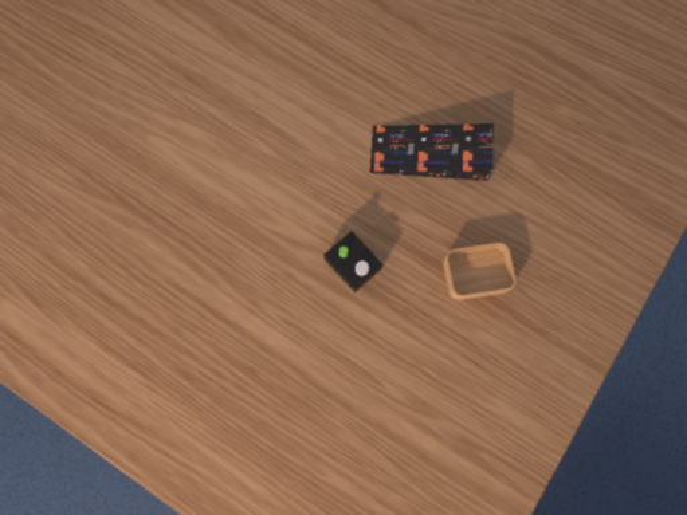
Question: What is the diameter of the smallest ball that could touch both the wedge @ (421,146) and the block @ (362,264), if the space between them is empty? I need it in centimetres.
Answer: Around 10.9 cm

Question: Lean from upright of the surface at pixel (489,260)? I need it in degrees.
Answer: Around 90 degrees

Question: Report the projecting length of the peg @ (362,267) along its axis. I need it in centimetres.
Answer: Around 1.3 cm

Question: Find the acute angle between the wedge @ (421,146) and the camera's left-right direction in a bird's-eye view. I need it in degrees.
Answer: Around 4 degrees

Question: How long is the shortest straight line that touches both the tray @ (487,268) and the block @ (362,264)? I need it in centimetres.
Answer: Around 9.5 cm

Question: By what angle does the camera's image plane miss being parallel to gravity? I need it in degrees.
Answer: Around 76 degrees

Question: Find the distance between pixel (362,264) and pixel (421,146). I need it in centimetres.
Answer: Around 22.6 cm

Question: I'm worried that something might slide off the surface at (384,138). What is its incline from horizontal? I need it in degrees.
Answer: Around 10 degrees

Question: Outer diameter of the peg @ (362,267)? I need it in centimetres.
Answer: Around 1.9 cm

